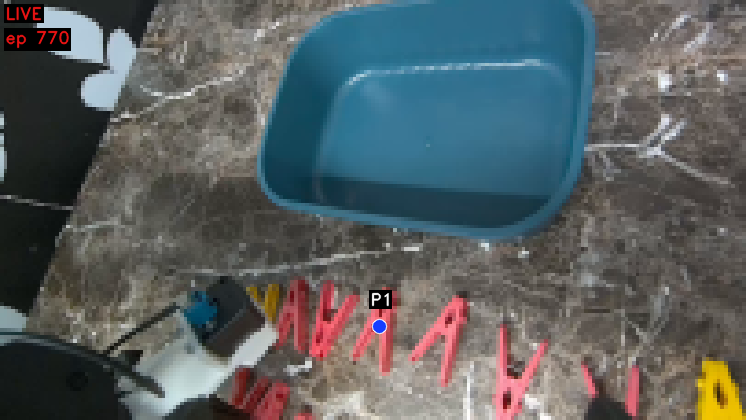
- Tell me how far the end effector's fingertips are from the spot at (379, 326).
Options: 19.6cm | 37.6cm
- 19.6cm
